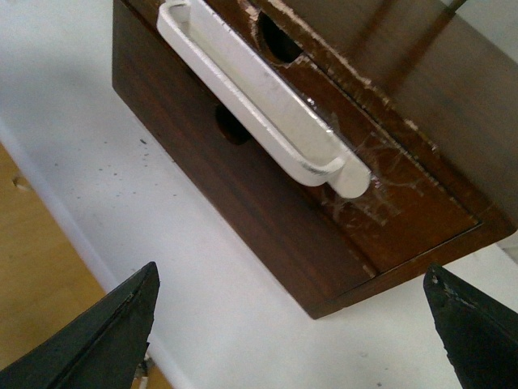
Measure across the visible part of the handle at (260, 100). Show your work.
Real span ≈ 4.0 cm
Opposite edges: (240, 121), (282, 79)
Span in pixels = √((282 − 240)² + (121 − 79)²) = 59 px
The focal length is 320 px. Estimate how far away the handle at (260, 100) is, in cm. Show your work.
Distance from the camera = focal length × real span ÷ span in pixels = 320 × 4.0 ÷ 59 = 21.7 cm
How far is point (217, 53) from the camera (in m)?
0.230
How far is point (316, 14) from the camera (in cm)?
20.2
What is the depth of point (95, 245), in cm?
28.8
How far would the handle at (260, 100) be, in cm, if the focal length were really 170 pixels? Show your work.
Distance from the camera = focal length × real span ÷ span in pixels = 170 × 4.0 ÷ 59 = 11.5 cm
